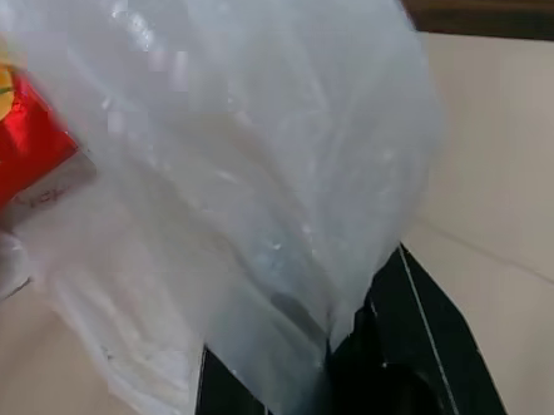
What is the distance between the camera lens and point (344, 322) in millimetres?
65

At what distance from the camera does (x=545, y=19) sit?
21.9 centimetres

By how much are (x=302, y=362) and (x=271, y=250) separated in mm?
14

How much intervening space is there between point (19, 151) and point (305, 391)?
0.103m

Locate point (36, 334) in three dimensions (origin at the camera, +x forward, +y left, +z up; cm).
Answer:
(13.9, 6.8, -3.6)

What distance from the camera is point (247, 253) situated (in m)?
0.063

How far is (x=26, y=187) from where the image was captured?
0.453ft

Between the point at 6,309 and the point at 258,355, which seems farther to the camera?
the point at 6,309

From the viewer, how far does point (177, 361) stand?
0.362 ft

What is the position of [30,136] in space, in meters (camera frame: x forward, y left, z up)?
(0.126, 0.065, 0.019)

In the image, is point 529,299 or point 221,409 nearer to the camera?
point 221,409

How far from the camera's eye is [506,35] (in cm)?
22.6

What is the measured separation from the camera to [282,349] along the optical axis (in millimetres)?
62

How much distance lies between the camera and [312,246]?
0.064 meters

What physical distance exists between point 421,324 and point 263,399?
22mm

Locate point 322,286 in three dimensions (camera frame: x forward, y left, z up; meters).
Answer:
(0.064, -0.006, -0.010)

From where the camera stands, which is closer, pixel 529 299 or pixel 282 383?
pixel 282 383

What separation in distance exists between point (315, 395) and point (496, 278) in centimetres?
11.5

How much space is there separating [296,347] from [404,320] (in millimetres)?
14

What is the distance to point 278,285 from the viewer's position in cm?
6.3
